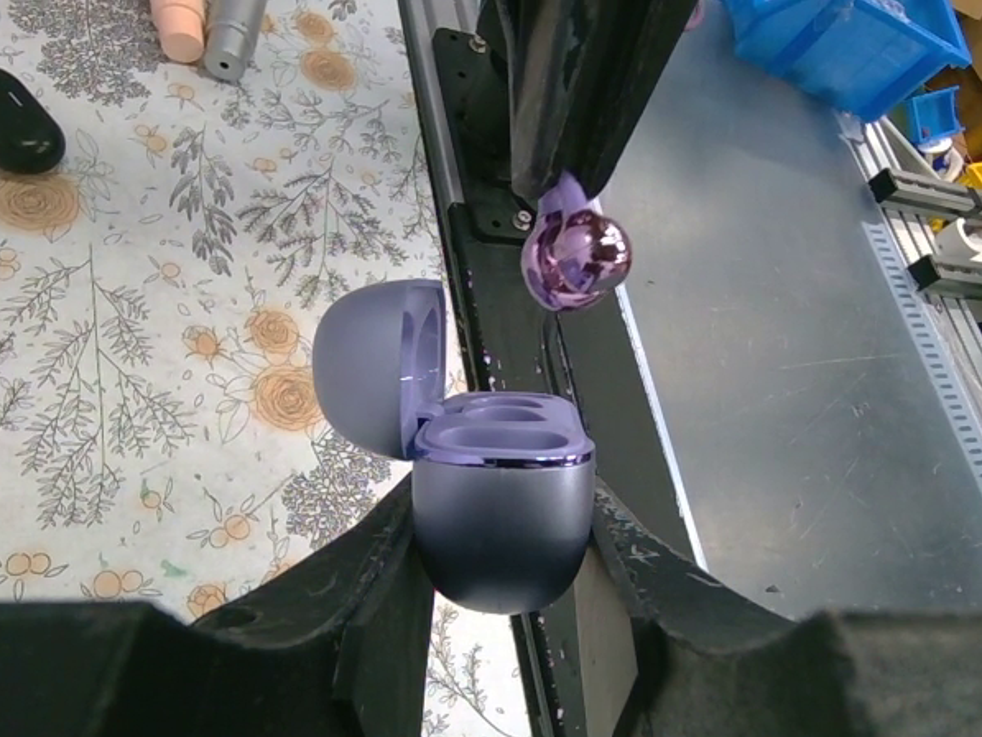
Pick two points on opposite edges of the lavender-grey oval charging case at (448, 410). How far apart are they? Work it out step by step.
Real span ≈ 5.3 cm
Opposite edges: (369, 286), (565, 590)
Apparent span = √((565 - 369)² + (590 - 286)²) = 362 px
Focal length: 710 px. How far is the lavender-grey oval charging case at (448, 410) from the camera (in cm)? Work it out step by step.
Depth = focal length · real span / apparent span = 710 · 5.3 / 362 = 10.4 cm
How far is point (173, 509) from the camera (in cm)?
34.3
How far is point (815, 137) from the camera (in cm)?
76.0
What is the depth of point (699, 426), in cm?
51.1
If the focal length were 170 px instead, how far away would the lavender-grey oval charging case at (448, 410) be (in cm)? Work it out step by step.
Depth = focal length · real span / apparent span = 170 · 5.3 / 362 = 2.5 cm
